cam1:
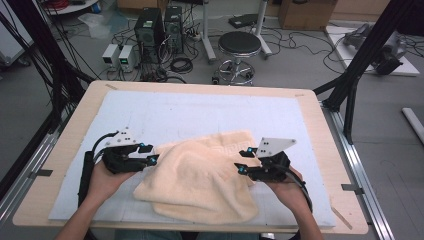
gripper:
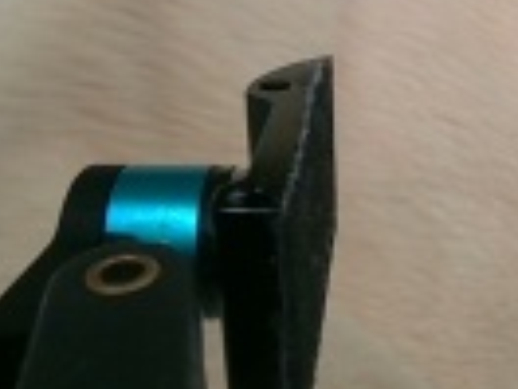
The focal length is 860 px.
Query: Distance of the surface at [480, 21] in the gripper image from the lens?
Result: It's 9.2 inches away.
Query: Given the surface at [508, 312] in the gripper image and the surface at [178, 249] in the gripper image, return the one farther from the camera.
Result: The farther one is the surface at [508, 312] in the gripper image.
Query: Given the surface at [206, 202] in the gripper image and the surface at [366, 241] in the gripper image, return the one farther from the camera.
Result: The surface at [366, 241] in the gripper image, I'd say.
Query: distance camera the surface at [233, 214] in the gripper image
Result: About 2.9 inches.
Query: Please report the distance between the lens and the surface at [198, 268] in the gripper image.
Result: 3.0 inches or so.
